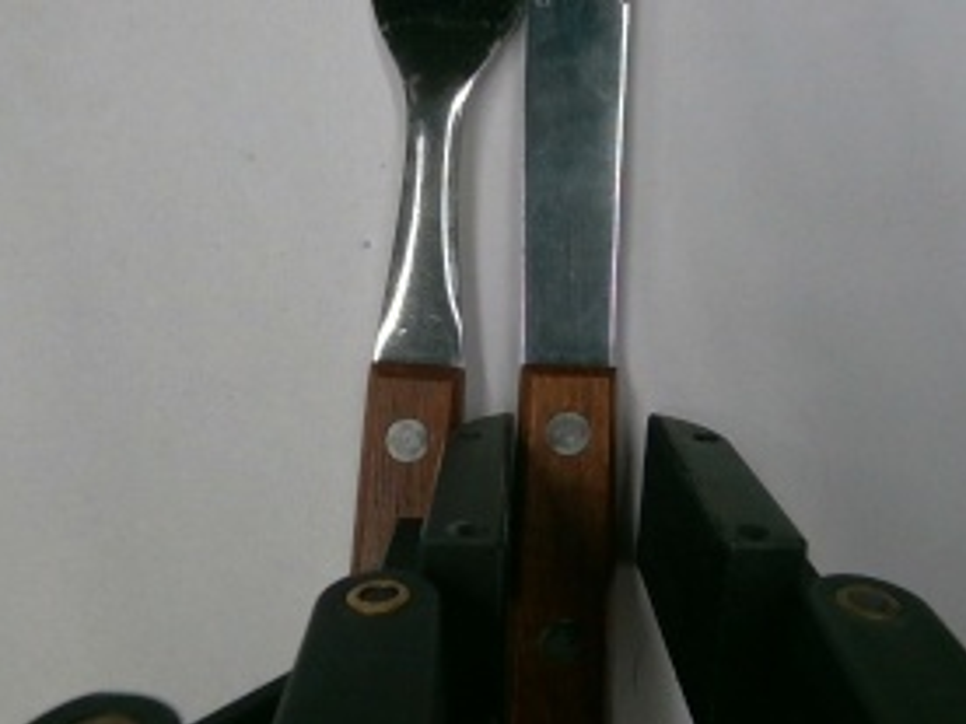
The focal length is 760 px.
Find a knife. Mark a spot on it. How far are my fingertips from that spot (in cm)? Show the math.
Where the fingertips would meet: pixel (563, 464), depth ≈ 11.2 cm
Knife: pixel (568, 396), depth ≈ 8.7 cm
Ahead = object depth - fingertip depth = 8.7 - 11.2 = -2.5 cm
Right of the fingertips ≈ -0.1 cm
Down from the fingertips ≈ -0.9 cm
Total distance = sqrt(ahead^2 + right^2 + down^2) = sqrt((-2.5)^2 + (-0.1)^2 + (-0.9)^2) = 2.7 cm
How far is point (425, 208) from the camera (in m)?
0.112
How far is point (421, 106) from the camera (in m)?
0.111
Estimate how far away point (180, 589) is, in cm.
11.2
